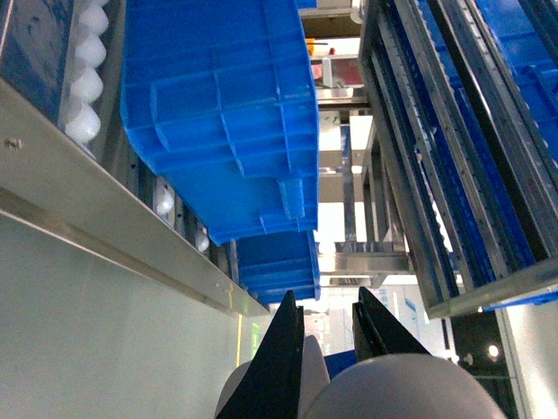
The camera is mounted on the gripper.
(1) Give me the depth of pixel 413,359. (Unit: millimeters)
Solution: 68 mm from the camera.
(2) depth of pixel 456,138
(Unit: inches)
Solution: 28.8 in.
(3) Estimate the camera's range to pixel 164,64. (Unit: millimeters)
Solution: Its depth is about 294 mm.
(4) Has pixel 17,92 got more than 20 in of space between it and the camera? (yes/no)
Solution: No
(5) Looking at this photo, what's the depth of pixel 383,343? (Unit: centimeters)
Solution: 8.4 cm or so.
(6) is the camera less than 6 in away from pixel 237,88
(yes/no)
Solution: No
